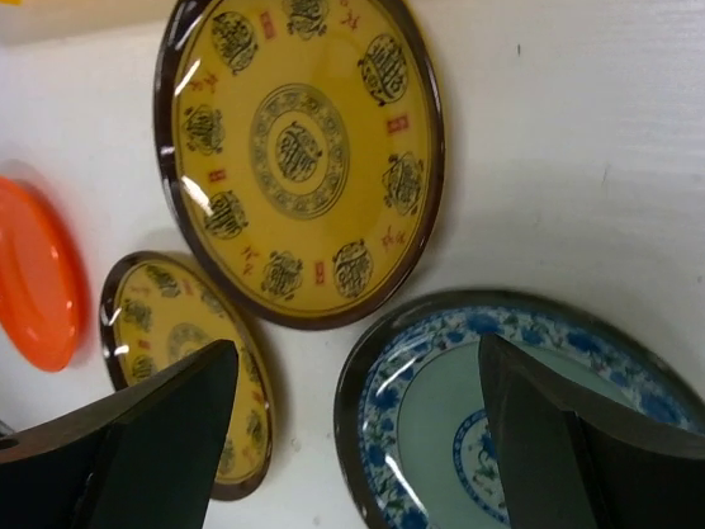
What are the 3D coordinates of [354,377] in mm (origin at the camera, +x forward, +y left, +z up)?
(205, -1, -46)

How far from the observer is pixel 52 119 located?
32.8 centimetres

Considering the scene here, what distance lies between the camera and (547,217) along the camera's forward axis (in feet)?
0.521

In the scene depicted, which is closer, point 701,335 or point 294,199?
point 701,335

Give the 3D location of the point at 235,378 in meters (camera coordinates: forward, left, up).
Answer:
(0.147, 0.034, -0.034)

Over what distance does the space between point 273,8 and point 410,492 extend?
8.15 inches

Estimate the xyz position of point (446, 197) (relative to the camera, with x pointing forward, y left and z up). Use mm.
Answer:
(178, -34, 24)

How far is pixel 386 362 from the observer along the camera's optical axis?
0.200 m

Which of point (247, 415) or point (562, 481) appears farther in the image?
point (247, 415)

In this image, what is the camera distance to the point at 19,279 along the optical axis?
16.12 inches

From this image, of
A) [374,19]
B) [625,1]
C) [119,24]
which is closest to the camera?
[625,1]

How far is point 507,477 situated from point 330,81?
149 mm

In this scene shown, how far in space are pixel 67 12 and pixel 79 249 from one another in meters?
0.146

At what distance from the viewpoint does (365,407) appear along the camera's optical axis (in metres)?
0.211

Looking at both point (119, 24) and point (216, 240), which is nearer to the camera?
point (216, 240)

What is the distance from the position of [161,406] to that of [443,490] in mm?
146

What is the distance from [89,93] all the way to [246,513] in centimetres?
26.6

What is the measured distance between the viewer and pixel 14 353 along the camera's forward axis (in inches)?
18.59

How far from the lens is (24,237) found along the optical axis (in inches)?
15.01

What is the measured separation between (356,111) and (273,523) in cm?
23.9

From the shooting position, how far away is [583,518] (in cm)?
7.3

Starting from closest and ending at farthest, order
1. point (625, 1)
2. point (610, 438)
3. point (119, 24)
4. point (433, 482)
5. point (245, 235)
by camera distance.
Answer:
1. point (610, 438)
2. point (625, 1)
3. point (433, 482)
4. point (245, 235)
5. point (119, 24)

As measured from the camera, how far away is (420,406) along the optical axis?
201 millimetres
